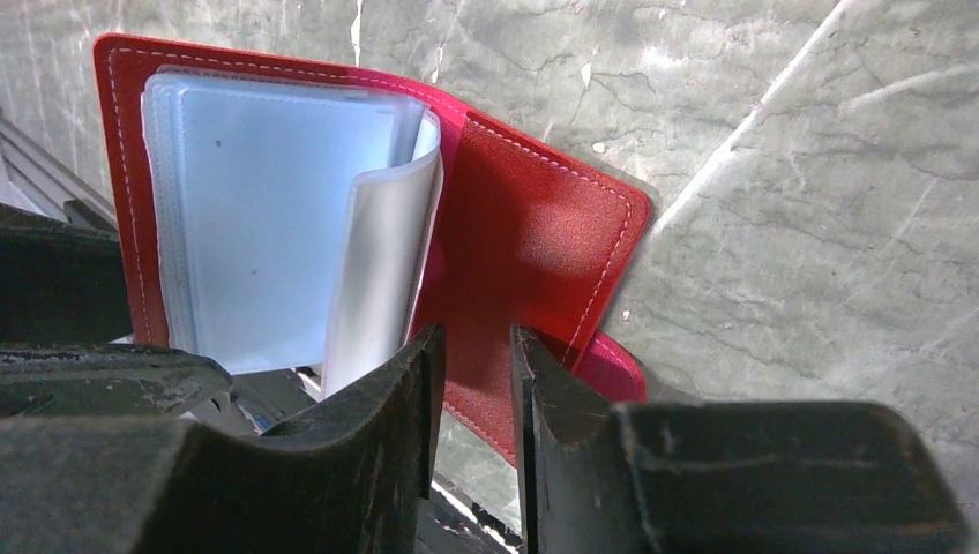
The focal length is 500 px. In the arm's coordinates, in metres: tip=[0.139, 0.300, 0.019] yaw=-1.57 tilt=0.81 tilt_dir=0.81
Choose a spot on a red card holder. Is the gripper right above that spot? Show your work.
Red card holder: pixel (542, 219)
Spot straight below the gripper: (498, 326)
Error right in the picture ≈ 0.015 m
Error up in the picture ≈ 0.036 m
Picture right, in the arm's axes = (cos(yaw), sin(yaw)) = (cos(-1.57), sin(-1.57)) = (0.001, -1.000)
Picture up, in the arm's axes = (-sin(yaw), cos(yaw)) = (1.000, 0.001)
Move = error right * picture right + error up * picture up = 0.015 * (0.001, -1.000) + 0.036 * (1.000, 0.001) = (0.036, -0.015) m
New position = tip + move = (0.139, 0.300) + (0.036, -0.015) = (0.175, 0.285) m
Length of the move = sqrt(0.036^2 + (-0.015)^2) = 0.039 m
Lined up (within 0.02 m)? 0.039 >= 0.02, so no
